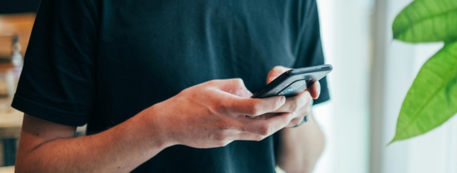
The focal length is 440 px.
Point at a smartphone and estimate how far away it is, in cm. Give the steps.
Position in the image: (294, 81)
Edges: (251, 96), (332, 67)
Size in pixels = sqrt((332 - 251)**2 + (96 - 67)**2) = 86 px
Real size ~ 11.0 cm
Distance from the camera = focal length * real size / size in pixels = 440 * 11.0 / 86 = 56.3 cm
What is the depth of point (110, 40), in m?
0.726
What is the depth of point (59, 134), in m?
0.713
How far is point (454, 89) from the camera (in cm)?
52.3
